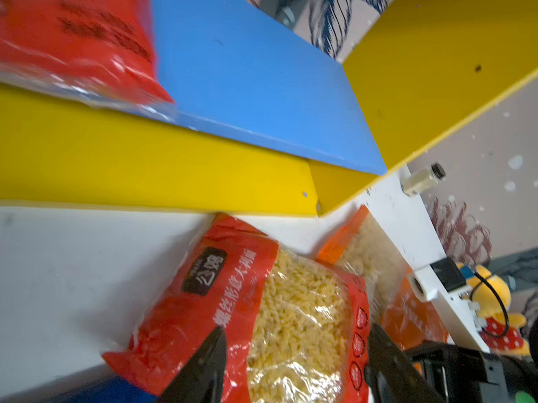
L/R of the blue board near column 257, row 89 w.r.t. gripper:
left
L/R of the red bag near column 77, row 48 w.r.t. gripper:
left
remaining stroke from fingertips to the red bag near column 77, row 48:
5 centimeters
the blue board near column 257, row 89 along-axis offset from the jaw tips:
17 centimeters
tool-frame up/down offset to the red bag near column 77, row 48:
10 centimeters up
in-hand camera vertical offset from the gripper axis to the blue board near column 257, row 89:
8 centimeters up
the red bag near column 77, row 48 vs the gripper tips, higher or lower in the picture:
higher
